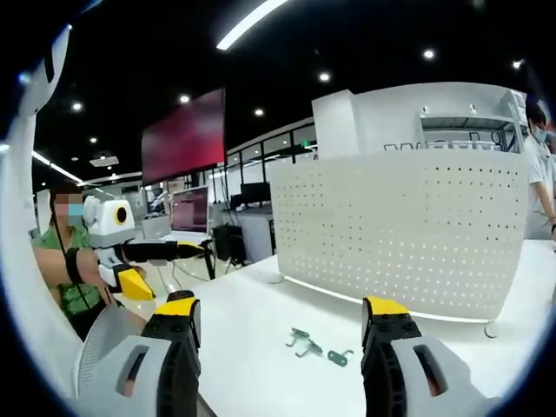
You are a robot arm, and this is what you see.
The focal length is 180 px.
<question>Compare the depth of pixel (169, 172) and pixel (295, 284); which is closer to the camera?</question>
<answer>Pixel (295, 284).</answer>
<question>Compare the depth of pixel (389, 269) and pixel (257, 190); which is closer to the camera?</question>
<answer>Pixel (389, 269).</answer>
<question>Compare the depth of pixel (309, 102) and pixel (419, 291); which is closer to the camera?</question>
<answer>Pixel (419, 291).</answer>
<question>What's the range from the camera to pixel (283, 261)?</question>
<answer>606 mm.</answer>
<question>If I drew a straight line from pixel (389, 269) to pixel (295, 284), how long would it be?</question>
<answer>309 mm.</answer>
